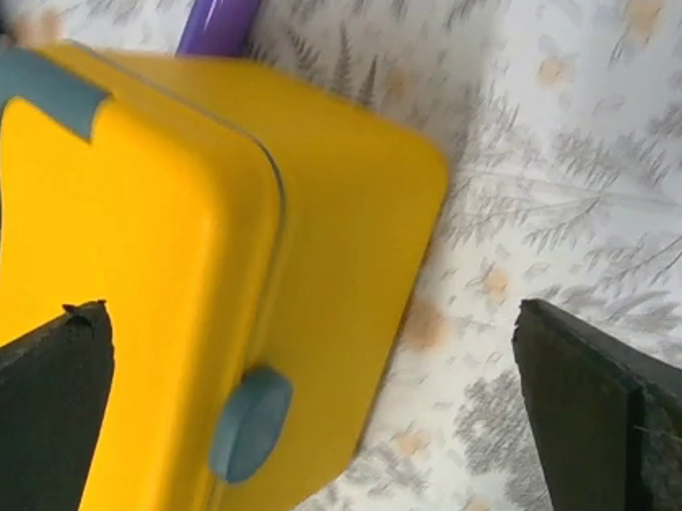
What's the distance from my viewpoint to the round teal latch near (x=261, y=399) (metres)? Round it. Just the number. 0.26
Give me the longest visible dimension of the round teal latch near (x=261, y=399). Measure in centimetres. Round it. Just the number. 5
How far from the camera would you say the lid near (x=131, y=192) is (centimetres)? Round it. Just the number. 24
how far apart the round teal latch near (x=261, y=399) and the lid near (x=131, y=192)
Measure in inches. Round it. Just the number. 3
